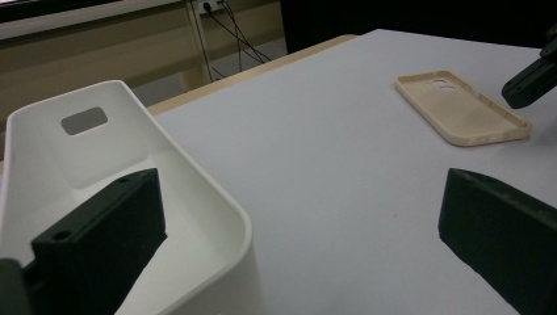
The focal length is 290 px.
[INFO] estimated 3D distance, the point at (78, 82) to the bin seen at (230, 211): 1594 millimetres
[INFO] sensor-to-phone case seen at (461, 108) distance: 354 millimetres
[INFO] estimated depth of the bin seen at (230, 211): 131 millimetres
